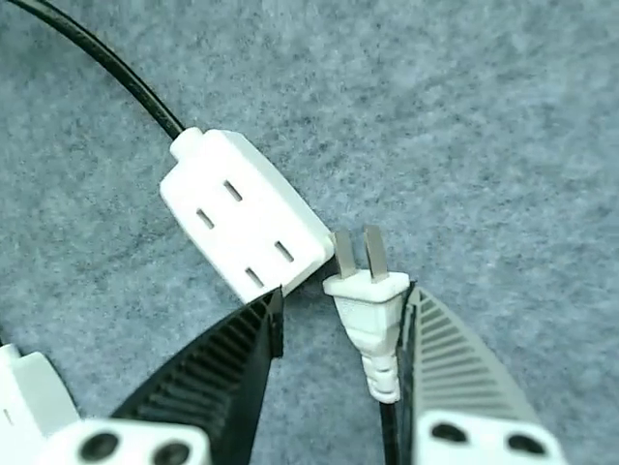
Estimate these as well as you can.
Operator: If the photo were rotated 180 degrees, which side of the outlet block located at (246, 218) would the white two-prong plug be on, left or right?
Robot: left
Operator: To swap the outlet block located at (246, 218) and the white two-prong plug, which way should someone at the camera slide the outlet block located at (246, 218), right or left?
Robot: right
